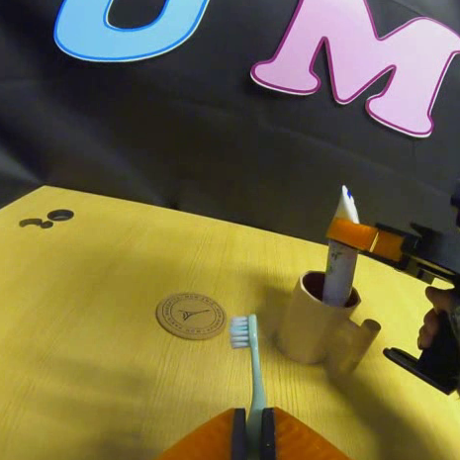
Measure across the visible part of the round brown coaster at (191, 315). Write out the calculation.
Physical size ≈ 9.3 cm
Edges: (155, 316), (227, 316)
Size in pixels = 227 - 155 = 72 px
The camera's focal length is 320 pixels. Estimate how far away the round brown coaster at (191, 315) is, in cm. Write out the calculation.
Depth = focal length * physical size / size in pixels = 320 * 9.3 / 72 = 41.3 cm
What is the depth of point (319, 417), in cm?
29.4
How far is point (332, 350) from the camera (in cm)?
35.2
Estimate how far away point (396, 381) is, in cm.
35.9
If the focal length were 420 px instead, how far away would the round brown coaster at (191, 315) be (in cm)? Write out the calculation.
Depth = focal length * physical size / size in pixels = 420 * 9.3 / 72 = 54.3 cm
